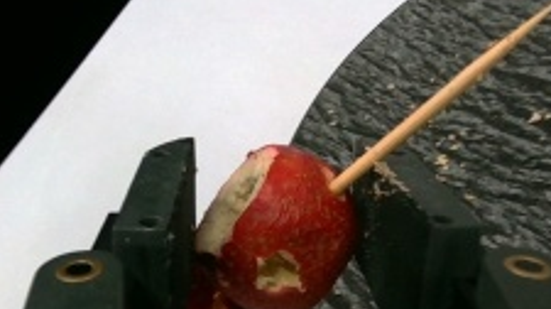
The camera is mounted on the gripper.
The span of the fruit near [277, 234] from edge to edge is 1.0 inches.
